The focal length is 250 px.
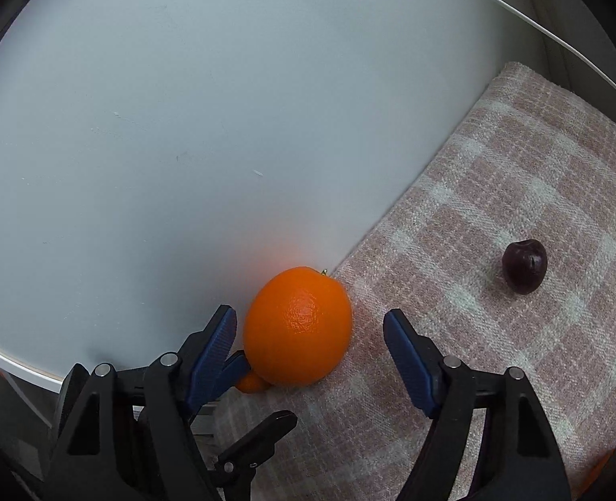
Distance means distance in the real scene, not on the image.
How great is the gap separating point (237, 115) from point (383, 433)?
29.5 cm

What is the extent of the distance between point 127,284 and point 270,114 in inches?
8.28

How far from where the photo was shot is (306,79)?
0.145 metres

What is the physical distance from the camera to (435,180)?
0.734ft

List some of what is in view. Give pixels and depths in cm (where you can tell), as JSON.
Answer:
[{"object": "dark plum", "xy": [524, 266]}, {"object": "small orange", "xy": [250, 383]}, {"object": "white wall", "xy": [184, 153], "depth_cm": 15.1}, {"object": "large orange", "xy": [299, 326]}, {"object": "white cable", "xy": [544, 30]}]

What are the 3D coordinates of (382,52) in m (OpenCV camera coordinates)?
(0.059, -0.157, 0.142)

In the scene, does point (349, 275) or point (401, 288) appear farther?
point (349, 275)

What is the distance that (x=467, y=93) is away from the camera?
0.188 m

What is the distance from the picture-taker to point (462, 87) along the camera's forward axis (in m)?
0.183

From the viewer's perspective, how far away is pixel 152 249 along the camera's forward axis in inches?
7.49

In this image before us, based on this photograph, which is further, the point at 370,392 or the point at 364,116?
the point at 370,392

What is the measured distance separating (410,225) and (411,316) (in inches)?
3.57

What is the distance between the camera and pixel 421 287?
0.210 meters

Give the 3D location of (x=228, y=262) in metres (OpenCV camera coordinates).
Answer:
(-0.078, 0.012, 0.232)

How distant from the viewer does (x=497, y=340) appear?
0.467 feet

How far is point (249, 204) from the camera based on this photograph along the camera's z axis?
0.656 feet

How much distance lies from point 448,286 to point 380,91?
17.7 cm

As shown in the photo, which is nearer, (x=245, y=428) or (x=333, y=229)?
(x=333, y=229)
